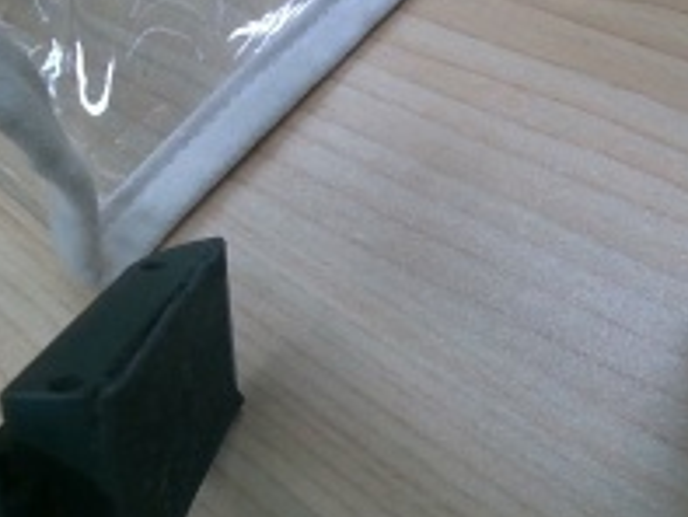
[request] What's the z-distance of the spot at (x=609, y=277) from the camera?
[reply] The depth is 11.3 centimetres.
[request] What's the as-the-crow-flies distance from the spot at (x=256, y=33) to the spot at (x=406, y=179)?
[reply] Best guess: 4.3 centimetres.
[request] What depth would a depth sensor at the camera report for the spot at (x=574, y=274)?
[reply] 11.4 centimetres, roughly.
